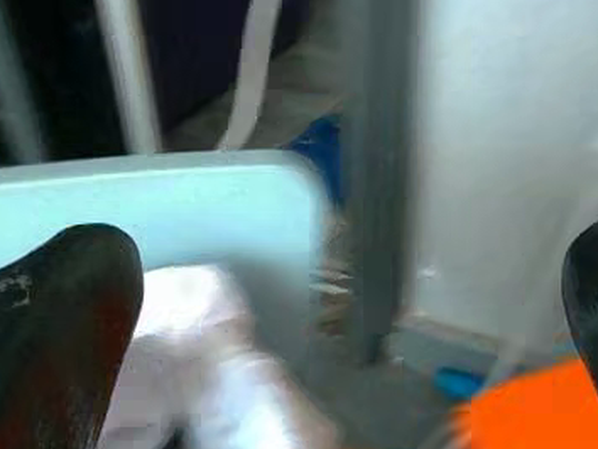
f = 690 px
[request] Using depth, how far is the surface at (181, 338) from the surface at (95, 429) (inches)?
[reply] 11.9
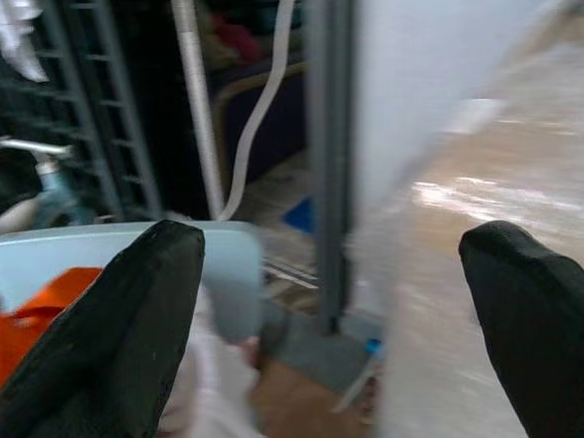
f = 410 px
[request] Using depth, how far is the surface at (235, 266) from the surface at (241, 402) (inches)?
[reply] 6.8
